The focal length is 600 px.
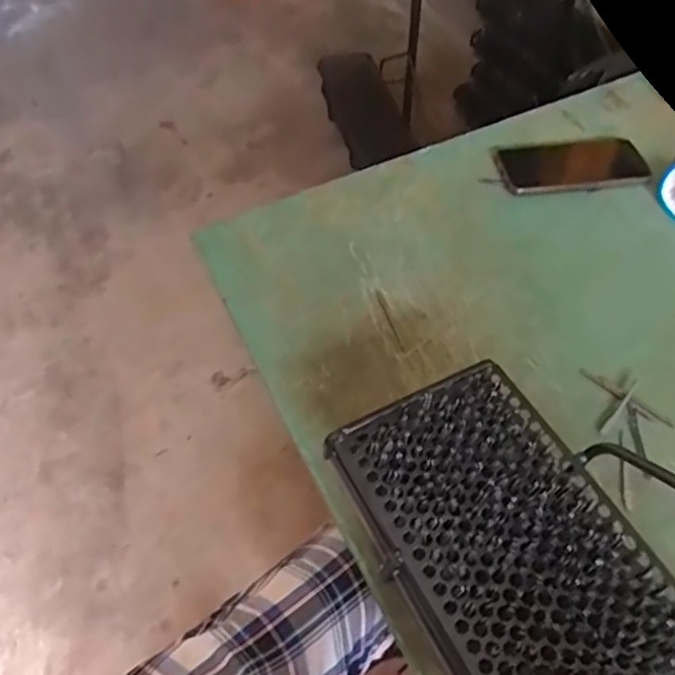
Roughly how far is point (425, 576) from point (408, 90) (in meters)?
1.334

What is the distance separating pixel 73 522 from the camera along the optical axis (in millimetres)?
1121

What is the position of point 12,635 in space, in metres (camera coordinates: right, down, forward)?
(-0.537, 0.493, 0.994)

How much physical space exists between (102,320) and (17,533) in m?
0.500

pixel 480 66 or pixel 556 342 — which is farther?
pixel 480 66

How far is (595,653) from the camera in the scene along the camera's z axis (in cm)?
34.4

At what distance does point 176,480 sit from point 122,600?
0.220m

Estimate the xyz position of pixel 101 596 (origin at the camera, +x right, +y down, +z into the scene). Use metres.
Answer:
(-0.410, 0.450, 1.044)

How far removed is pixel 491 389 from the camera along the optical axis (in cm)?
44.4

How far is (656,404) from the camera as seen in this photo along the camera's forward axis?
525 millimetres

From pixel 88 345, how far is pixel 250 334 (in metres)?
0.959

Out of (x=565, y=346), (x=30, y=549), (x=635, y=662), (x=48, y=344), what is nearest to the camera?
(x=635, y=662)

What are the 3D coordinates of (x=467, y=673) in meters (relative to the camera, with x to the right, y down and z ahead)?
(0.074, 0.192, 0.345)

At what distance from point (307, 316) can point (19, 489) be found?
882mm

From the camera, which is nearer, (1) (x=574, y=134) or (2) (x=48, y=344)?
(1) (x=574, y=134)

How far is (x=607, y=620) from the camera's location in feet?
1.157

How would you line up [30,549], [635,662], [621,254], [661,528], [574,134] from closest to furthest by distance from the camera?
[635,662] → [661,528] → [621,254] → [574,134] → [30,549]

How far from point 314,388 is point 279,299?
0.098 m

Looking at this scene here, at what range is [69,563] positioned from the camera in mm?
1082

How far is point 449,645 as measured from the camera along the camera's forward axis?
354 millimetres

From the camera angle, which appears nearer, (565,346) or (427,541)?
(427,541)

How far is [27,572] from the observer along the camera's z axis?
1.075 m

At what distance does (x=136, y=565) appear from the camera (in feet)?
3.506
